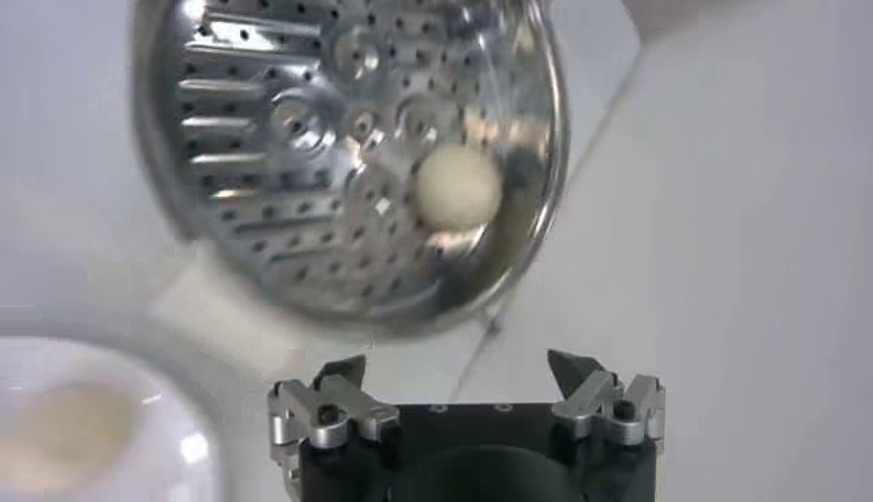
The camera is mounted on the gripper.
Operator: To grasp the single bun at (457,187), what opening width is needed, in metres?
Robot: I'd put it at 0.068 m.
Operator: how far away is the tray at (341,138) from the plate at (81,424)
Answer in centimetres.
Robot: The distance is about 32.0 cm.
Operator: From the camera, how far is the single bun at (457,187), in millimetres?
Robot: Around 350 mm.
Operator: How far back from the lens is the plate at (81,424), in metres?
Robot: That's 0.367 m.
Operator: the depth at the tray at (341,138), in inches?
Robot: The depth is 13.2 in.
